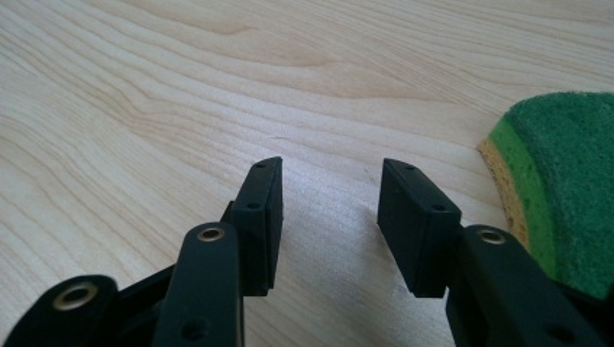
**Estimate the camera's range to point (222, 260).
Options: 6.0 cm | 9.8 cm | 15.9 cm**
6.0 cm

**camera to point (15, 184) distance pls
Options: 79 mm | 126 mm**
126 mm

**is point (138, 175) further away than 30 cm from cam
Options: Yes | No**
No

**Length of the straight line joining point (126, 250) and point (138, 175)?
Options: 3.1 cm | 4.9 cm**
3.1 cm

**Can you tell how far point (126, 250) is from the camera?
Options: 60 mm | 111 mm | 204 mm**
111 mm

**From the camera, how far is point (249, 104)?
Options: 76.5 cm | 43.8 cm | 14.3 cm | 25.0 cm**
14.3 cm

